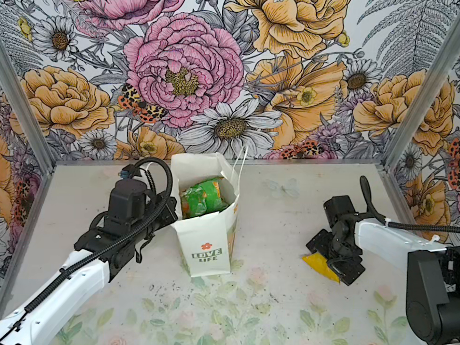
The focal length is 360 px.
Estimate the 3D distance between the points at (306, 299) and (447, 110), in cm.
65.5
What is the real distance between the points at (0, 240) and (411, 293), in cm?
98.8
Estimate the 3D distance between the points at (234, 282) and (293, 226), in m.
0.27
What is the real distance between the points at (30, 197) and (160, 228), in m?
0.66
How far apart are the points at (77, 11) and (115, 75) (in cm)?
18.7
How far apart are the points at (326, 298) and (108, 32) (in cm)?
89.2
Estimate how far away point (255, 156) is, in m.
1.28
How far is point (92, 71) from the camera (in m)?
1.01
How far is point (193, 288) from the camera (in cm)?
94.6
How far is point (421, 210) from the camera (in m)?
1.11
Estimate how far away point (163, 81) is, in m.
1.04
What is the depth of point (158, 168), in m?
0.67
